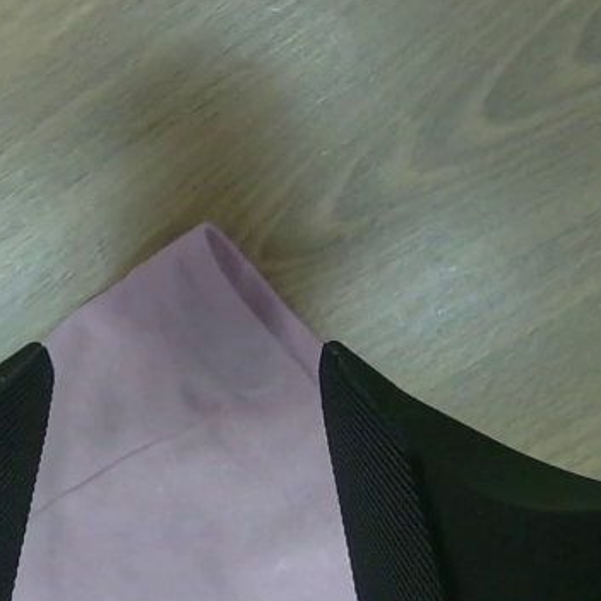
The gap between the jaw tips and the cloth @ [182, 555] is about 8 cm.
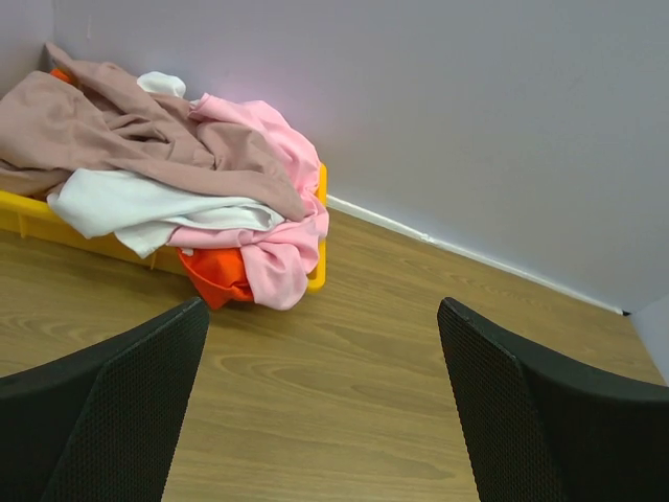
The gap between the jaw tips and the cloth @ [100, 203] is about 31 cm.
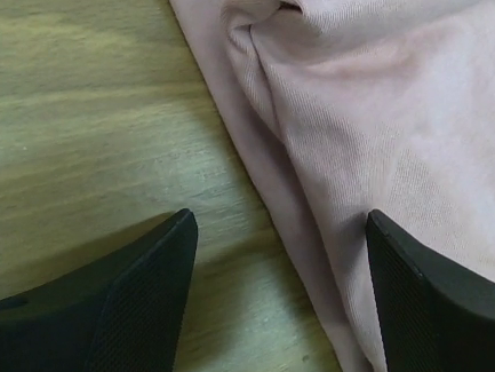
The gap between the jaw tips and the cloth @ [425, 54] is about 8 cm.
